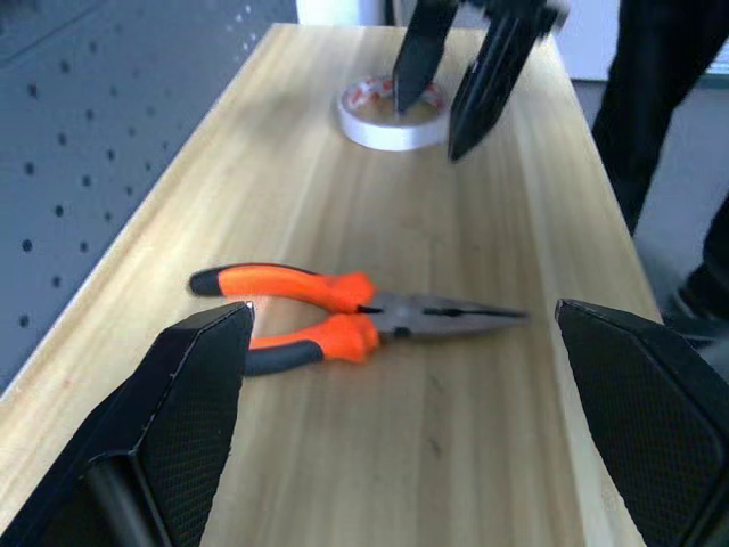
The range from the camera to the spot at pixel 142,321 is 22 cm.
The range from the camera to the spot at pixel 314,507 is 16 cm.
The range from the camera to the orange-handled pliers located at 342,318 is 20 cm.
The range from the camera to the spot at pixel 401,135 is 30 cm.
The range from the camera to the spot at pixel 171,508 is 6 cm.
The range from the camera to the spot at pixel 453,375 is 19 cm.
